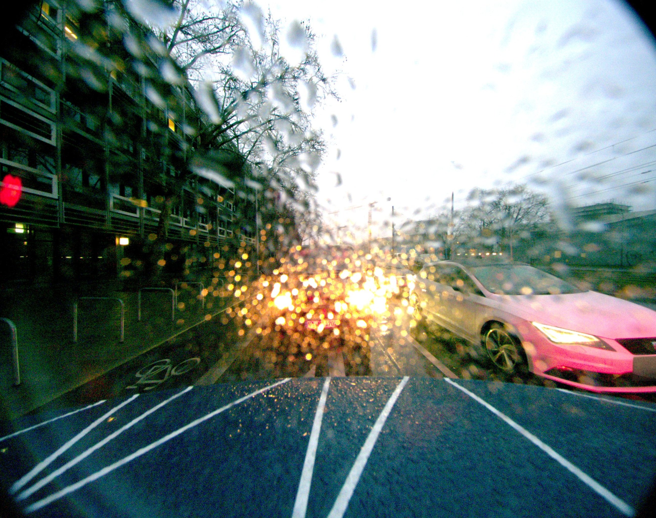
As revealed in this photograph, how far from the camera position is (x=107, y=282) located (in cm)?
1508

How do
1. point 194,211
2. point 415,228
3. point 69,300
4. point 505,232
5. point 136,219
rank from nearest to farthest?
point 69,300 < point 136,219 < point 194,211 < point 505,232 < point 415,228

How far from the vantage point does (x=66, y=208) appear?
37.4 feet

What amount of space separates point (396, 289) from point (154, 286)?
11461 mm

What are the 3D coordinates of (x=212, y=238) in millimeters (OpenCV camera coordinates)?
(-13762, -2668, 27051)

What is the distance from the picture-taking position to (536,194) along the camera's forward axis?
63.6 metres

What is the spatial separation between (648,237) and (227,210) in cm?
5486

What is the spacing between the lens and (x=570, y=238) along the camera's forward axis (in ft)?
129

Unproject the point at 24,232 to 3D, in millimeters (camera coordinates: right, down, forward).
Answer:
(-17561, -1664, 13259)

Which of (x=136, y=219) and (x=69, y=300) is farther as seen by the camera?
(x=136, y=219)

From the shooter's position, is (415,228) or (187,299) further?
(415,228)

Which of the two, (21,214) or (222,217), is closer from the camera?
(21,214)

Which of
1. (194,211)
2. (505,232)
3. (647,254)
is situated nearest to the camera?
(194,211)

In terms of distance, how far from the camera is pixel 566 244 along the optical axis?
39863 mm

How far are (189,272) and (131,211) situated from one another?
8829 millimetres

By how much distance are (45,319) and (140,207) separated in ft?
40.1

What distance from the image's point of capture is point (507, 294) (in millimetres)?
4376

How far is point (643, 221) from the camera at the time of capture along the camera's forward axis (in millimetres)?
29879

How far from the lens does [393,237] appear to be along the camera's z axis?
1318 inches

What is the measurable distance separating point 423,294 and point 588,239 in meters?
50.1

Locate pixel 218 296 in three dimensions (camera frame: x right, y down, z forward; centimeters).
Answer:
(-509, 160, 1057)

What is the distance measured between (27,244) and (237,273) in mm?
13474

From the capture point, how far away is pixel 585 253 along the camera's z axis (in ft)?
121
